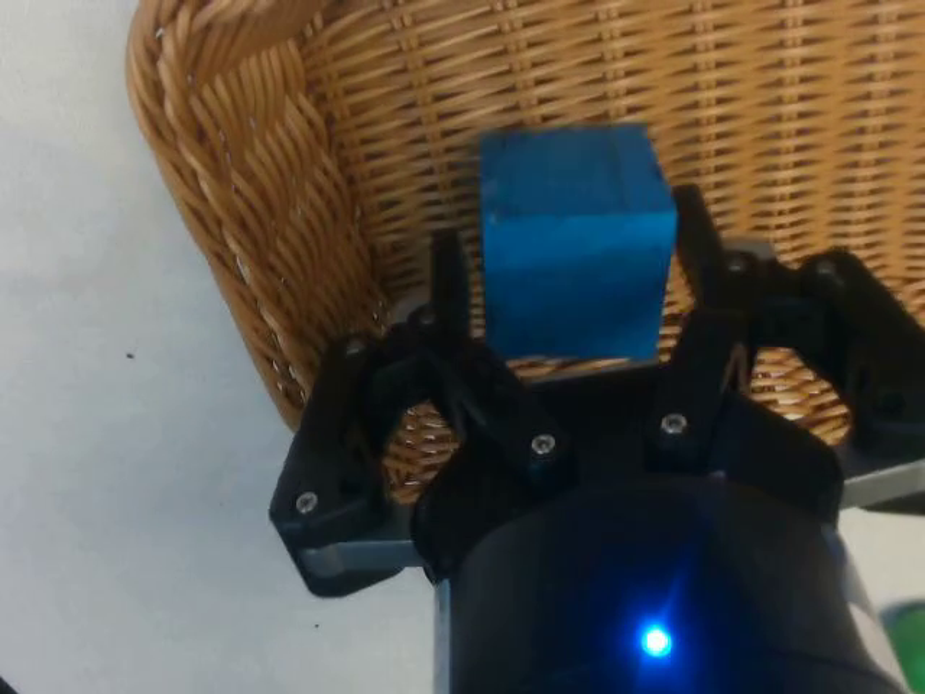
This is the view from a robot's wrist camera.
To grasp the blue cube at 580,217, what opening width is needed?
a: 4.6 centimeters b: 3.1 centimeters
a
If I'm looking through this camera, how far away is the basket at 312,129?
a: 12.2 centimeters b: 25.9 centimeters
b
